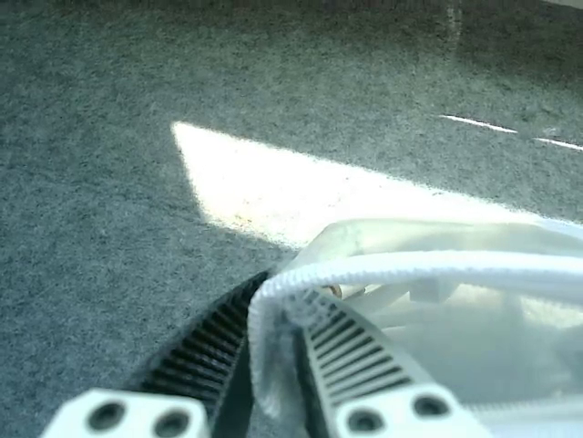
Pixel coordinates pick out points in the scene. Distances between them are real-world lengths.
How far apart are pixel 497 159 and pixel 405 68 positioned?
0.306ft

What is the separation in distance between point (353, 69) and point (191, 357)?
0.263m

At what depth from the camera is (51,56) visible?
30.5 centimetres

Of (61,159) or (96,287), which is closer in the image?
(96,287)

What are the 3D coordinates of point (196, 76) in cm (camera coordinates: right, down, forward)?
(-6.9, -10.4, 30.1)

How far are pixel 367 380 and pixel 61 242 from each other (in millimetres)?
231

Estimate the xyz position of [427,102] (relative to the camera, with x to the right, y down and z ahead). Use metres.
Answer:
(0.099, -0.083, 0.297)

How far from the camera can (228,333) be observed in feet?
0.346

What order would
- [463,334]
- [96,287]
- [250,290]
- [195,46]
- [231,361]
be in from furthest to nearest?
[195,46], [96,287], [463,334], [250,290], [231,361]

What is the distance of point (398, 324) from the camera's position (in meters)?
0.221

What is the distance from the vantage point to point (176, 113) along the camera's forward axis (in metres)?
0.290

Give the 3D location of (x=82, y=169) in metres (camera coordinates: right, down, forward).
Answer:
(-0.138, -0.033, 0.274)

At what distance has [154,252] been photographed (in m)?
0.256

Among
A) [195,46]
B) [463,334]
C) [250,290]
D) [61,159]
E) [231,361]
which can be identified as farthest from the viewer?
[195,46]

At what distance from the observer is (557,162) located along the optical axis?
0.927 feet

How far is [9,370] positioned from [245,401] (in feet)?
0.648

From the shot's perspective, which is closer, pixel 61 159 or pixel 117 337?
pixel 117 337

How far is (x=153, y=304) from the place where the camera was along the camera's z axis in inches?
9.66

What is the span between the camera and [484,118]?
0.294 meters

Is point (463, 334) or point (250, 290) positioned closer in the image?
point (250, 290)

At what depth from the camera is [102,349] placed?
0.775 ft

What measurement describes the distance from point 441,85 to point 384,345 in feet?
0.834

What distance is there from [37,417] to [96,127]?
182mm
